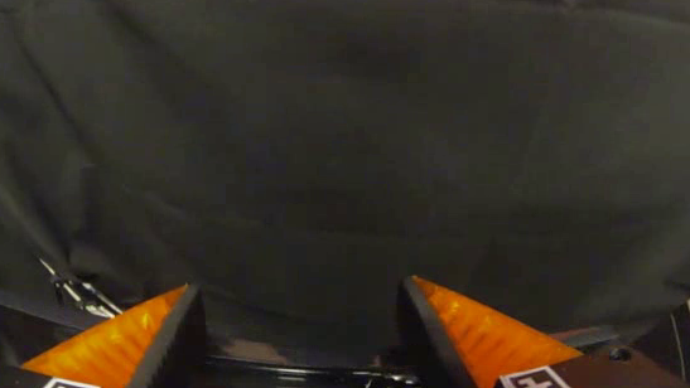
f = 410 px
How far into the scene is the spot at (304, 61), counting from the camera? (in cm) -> 39.0
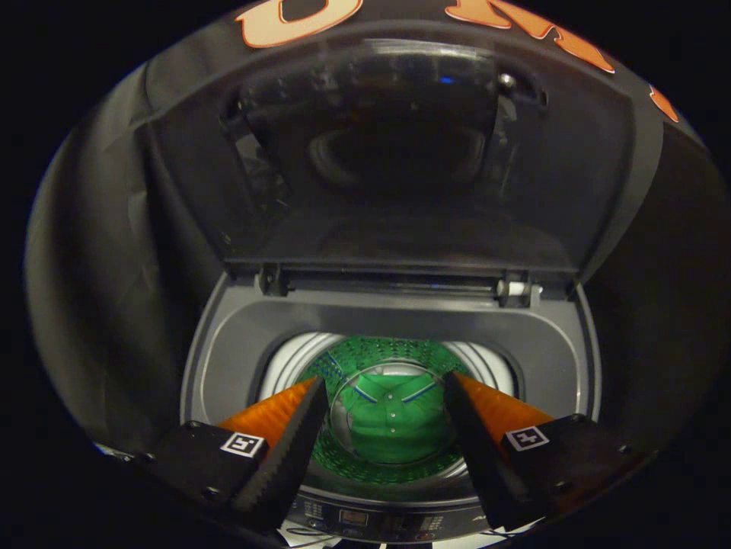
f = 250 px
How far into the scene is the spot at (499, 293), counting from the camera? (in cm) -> 22.3
